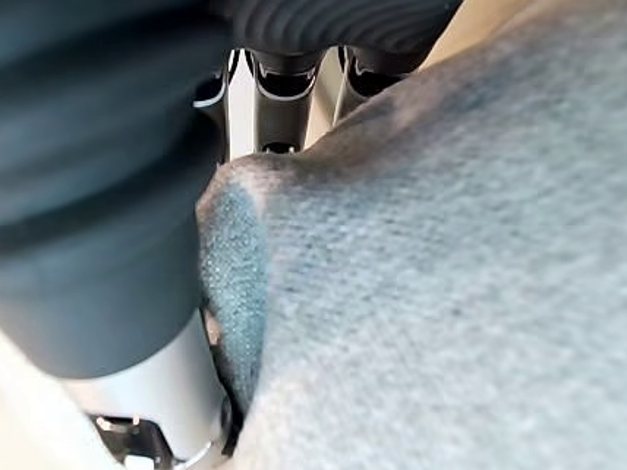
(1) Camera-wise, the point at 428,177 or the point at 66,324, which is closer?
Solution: It looks like the point at 66,324 is nearer.
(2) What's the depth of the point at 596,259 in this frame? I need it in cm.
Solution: 6.6 cm.
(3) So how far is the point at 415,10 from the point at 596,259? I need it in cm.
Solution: ~4.7 cm
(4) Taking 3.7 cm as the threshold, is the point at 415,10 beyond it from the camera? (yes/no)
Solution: Yes
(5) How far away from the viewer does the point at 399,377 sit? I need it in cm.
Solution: The depth is 7.4 cm.
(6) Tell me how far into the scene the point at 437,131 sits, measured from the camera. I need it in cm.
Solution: Around 8.3 cm.
